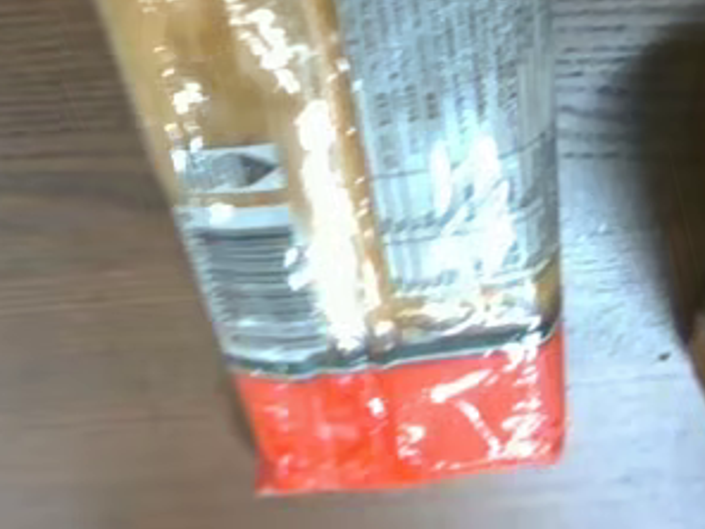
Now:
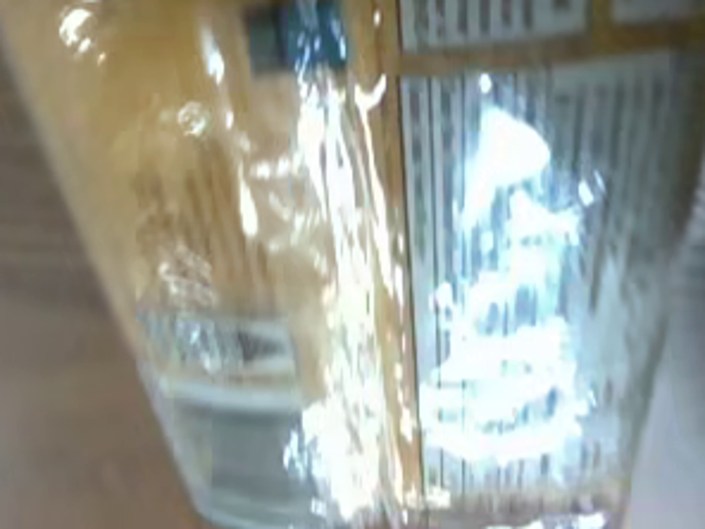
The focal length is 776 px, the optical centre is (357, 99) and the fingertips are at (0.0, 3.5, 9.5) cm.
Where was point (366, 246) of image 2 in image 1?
[321, 71]
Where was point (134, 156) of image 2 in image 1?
[162, 17]
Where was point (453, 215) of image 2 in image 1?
[372, 39]
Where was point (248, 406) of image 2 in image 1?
[254, 226]
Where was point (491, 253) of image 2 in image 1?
[402, 70]
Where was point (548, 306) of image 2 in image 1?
[450, 111]
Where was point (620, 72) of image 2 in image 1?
out of view
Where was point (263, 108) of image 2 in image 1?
out of view
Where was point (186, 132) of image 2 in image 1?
out of view
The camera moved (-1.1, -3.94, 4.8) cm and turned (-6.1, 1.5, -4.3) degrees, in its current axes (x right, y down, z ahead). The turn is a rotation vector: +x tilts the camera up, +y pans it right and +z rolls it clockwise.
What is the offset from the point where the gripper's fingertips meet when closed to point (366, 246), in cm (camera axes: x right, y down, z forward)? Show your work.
Same point in image 1: (321, 71)
Lens distortion: small
With the camera's turn undone = (321, 71) rotated by (6.1, -1.5, 4.3) degrees = (306, -16)
Disparity in y = -16 - 246 = -262 px
Pixels from centre = -16 - 99 = -115 px
Depth = (focal length × move down - pixels from centre × move ahead) / disparity = (776 × (-3.94) - (-115) × 4.8) / (-262) = (-3057.44 - (-552)) / (-262) = -2505.44 / (-262) = 9.6 cm
Right of the camera = (x - centre x) × depth / focal length = (366 - 357) × 9.6 / 776 = 0.1 cm
Down from the camera = (y - centre y) × depth / focal length = (246 - 99) × 9.6 / 776 = 1.8 cm
Offset = (right, down, depth) - fingertips = (0.1, 1.8, 9.6) - (0.0, 3.5, 9.5) = (0.1, -1.7, 0.1) cm
Between the fingers? maybe
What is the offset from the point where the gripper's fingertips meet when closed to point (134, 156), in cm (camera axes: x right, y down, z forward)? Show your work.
Same point in image 1: (162, 17)
Lens distortion: small
With the camera's turn undone = (162, 17) rotated by (6.1, -1.5, 4.3) degrees = (147, -84)
Disparity in y = -84 - 156 = -240 px
Pixels from centre = -84 - 99 = -183 px
Depth = (focal length × move down - pixels from centre × move ahead) / disparity = (776 × (-3.94) - (-183) × 4.8) / (-240) = (-3057.44 - (-878.4)) / (-240) = -2179.04 / (-240) = 9.1 cm
Right of the camera = (x - centre x) × depth / focal length = (134 - 357) × 9.1 / 776 = -2.6 cm
Down from the camera = (y - centre y) × depth / focal length = (156 - 99) × 9.1 / 776 = 0.7 cm
Offset = (right, down, depth) - fingertips = (-2.6, 0.7, 9.1) - (0.0, 3.5, 9.5) = (-2.6, -2.8, -0.4) cm
Between the fingers? no
